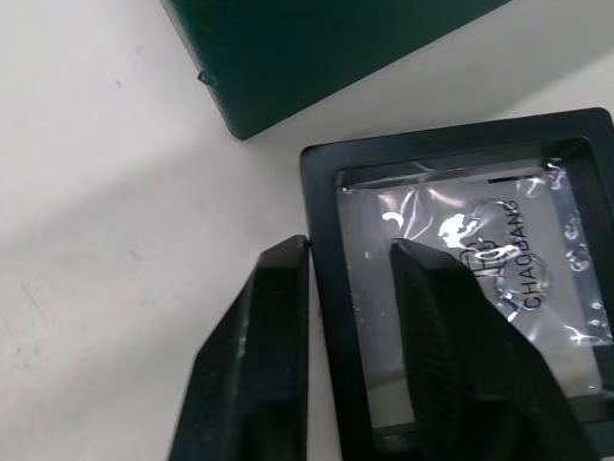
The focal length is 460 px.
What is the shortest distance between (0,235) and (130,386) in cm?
4.8

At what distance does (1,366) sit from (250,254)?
61 mm

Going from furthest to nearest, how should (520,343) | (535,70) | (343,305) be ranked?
1. (535,70)
2. (343,305)
3. (520,343)

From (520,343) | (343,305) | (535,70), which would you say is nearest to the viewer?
(520,343)

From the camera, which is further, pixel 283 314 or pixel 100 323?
pixel 100 323

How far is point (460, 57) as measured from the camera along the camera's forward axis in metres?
0.116

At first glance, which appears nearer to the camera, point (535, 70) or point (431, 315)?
point (431, 315)

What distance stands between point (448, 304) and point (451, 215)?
0.120 ft

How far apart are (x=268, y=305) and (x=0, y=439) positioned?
75 millimetres

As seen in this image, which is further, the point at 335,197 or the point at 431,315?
the point at 335,197

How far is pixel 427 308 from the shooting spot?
7.2 cm

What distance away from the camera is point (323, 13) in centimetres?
7.9

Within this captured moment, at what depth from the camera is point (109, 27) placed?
0.389 ft

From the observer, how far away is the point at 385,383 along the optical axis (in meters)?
0.097

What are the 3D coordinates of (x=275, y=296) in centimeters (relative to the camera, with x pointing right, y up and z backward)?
(-0.5, -1.0, -7.4)

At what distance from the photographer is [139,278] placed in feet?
0.352

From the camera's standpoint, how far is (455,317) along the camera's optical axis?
0.222 feet

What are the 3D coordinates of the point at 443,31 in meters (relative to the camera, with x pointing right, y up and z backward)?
(0.035, 0.051, -0.115)

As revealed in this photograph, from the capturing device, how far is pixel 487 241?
10.0 cm

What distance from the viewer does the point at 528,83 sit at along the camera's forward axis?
0.377ft

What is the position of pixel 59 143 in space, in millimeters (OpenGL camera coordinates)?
(-61, 22, -113)

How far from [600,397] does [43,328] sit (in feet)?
0.398
